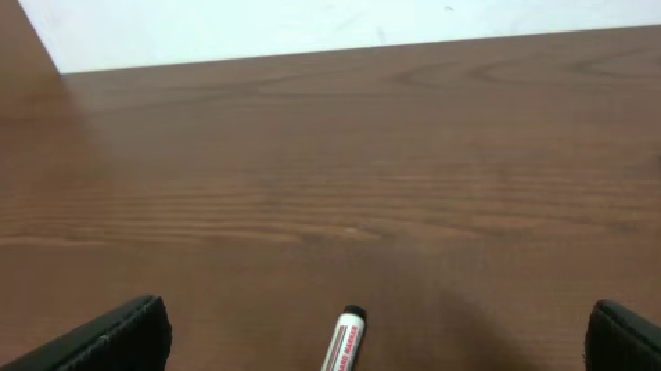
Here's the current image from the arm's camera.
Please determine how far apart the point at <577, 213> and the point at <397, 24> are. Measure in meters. 0.36 m.
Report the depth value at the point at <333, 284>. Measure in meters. 0.31 m.
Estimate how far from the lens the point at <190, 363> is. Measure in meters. 0.28 m.
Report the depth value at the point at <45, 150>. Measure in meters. 0.53 m.
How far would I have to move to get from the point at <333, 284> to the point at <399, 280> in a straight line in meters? 0.04 m.
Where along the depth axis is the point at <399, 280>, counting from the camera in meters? 0.30 m.
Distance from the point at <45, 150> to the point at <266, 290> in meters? 0.36 m.
